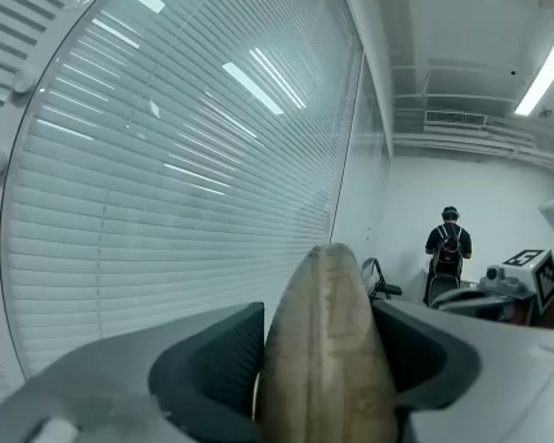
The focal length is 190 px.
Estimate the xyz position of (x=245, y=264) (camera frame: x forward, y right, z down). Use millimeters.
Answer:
(593, -97, 131)

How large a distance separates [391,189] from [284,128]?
3.27 meters

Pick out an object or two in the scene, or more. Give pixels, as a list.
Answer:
- person [448,249]
- case [326,379]

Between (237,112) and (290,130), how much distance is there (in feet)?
0.79

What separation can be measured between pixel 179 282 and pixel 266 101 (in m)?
0.53

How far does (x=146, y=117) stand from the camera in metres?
0.29

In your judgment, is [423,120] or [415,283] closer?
[423,120]

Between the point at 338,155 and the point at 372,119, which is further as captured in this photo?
the point at 372,119

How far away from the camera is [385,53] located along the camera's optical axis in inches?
64.69

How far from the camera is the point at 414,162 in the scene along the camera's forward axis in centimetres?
293.8

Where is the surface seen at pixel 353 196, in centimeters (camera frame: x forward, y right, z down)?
(137.0, 57.2, -18.5)

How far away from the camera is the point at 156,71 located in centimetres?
27.6

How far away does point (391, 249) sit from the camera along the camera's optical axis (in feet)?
10.13

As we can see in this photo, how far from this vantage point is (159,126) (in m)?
0.32

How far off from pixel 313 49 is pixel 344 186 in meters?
0.80

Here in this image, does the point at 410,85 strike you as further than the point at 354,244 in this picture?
Yes

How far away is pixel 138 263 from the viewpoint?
34.3 centimetres

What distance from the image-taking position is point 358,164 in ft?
4.44
